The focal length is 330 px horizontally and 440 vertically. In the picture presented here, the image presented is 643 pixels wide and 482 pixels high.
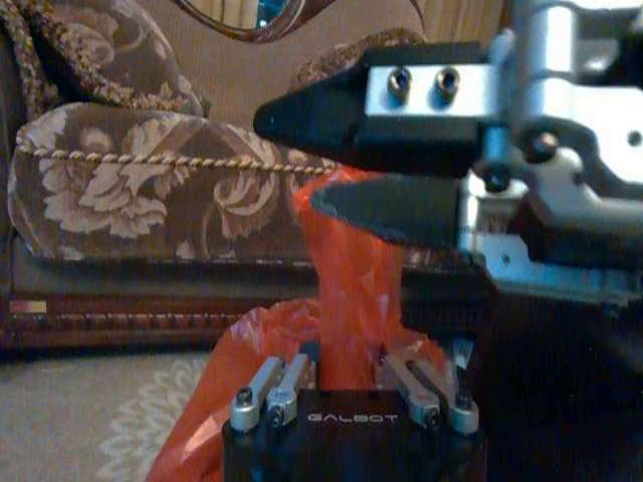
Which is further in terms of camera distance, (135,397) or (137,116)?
(135,397)

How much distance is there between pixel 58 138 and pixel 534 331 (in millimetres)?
874

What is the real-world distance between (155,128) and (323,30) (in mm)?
1259

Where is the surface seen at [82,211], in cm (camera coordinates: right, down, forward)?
(-43.4, -4.4, 57.6)

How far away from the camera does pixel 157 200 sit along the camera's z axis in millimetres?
623

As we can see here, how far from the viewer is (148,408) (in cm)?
72.1

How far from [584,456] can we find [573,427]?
0.031 m

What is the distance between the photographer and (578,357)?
1.679 feet

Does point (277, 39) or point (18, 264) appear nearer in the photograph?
point (18, 264)

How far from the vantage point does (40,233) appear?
565 mm

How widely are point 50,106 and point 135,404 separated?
0.498m

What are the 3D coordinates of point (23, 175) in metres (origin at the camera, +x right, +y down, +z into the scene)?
(-0.513, -0.088, 0.549)

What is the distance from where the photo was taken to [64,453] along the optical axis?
0.601 meters

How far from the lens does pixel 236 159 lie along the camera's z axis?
0.685 meters

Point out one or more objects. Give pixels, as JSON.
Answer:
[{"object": "bag", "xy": [347, 291]}]

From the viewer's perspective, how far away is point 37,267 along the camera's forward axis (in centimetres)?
64.6

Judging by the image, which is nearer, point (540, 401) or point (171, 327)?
point (540, 401)

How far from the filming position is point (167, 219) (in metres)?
0.634
